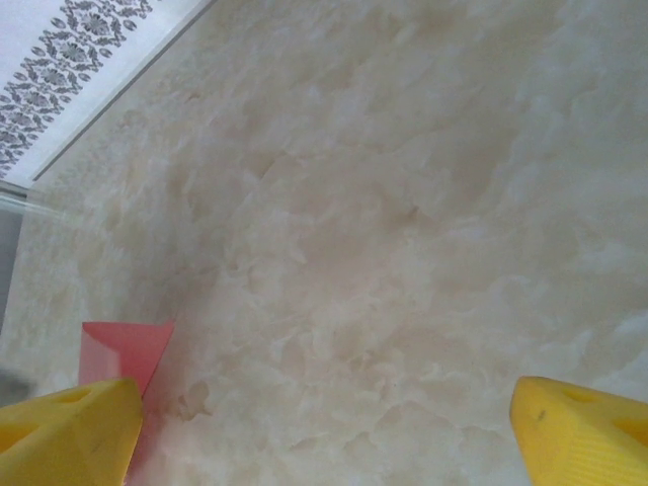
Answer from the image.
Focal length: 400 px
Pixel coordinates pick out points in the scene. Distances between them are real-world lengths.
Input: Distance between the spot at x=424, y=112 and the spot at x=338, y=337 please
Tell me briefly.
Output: Best guess: 14.7 centimeters.
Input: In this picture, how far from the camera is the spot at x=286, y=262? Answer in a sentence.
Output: That's 28.5 centimeters.
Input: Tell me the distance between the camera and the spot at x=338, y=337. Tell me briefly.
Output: Approximately 24.3 centimeters.
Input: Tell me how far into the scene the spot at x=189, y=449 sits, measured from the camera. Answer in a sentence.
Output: That's 30.0 centimeters.
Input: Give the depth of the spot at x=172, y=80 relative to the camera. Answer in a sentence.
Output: That's 47.0 centimeters.
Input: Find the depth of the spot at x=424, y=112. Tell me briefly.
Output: 24.4 centimeters.
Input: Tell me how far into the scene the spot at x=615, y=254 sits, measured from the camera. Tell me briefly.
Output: Somewhere near 16.8 centimeters.
